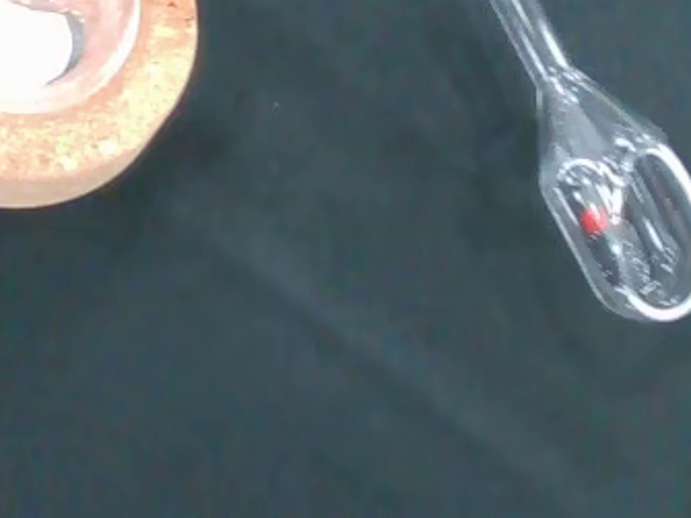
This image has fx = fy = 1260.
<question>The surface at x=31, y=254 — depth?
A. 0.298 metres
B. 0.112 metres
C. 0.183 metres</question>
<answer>A</answer>
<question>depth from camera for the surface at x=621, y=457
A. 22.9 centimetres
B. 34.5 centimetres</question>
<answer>B</answer>
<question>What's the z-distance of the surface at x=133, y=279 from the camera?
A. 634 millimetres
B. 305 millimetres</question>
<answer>B</answer>
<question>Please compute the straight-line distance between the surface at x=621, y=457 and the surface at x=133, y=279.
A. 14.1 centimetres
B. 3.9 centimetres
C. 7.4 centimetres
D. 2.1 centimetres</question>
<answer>A</answer>
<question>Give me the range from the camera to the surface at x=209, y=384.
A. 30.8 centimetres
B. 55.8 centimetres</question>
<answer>A</answer>
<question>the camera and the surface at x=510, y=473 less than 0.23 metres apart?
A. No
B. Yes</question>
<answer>A</answer>
